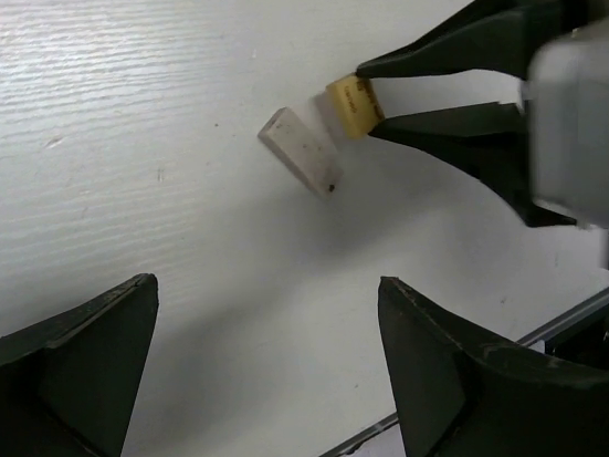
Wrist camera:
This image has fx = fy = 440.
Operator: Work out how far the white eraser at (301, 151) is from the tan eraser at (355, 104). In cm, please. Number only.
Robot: 3.9
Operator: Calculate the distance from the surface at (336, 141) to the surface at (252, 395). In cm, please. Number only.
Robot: 16.1
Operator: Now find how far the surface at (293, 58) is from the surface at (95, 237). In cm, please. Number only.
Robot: 14.4
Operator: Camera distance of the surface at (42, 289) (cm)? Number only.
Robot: 19.1
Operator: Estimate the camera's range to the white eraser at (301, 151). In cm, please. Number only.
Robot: 24.3
